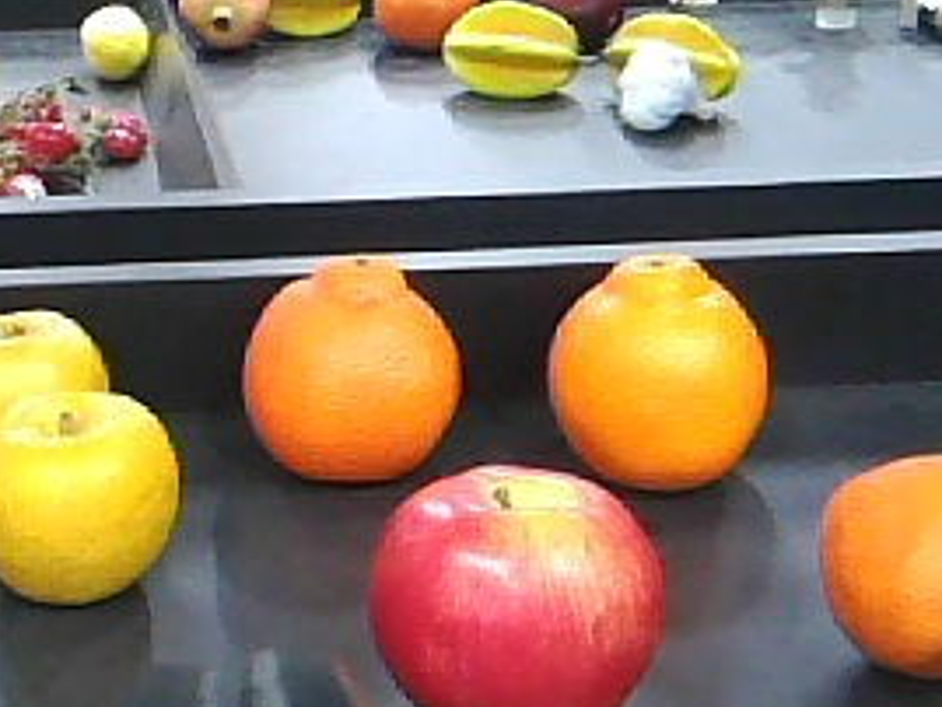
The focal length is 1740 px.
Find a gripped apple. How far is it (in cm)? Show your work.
Position in the image: (520, 579)
Opposite edges: (369, 607), (663, 607)
Size in the image = 663 - 369 = 294 px
Real size ~ 9.5 cm
Depth = focal length * real size / size in the image = 1740 * 9.5 / 294 = 56.2 cm
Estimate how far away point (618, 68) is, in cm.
134.0
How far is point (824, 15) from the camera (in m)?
1.547
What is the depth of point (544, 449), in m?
0.797
